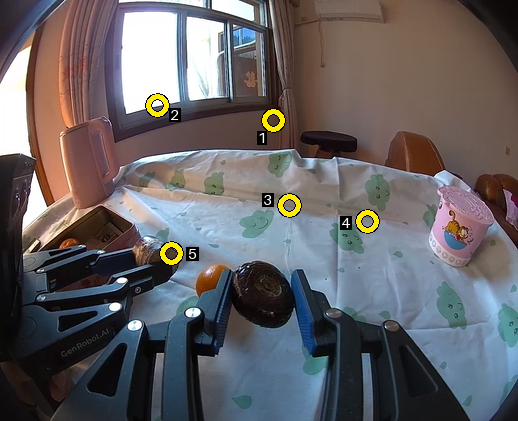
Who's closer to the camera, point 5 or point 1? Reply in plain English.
Point 5 sits closer.
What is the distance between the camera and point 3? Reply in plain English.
Somewhere near 30.7cm.
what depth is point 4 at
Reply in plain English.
Its depth is about 26.6cm.
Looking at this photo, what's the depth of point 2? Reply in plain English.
Around 106.4cm.
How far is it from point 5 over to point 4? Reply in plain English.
That's roughly 25.9cm.
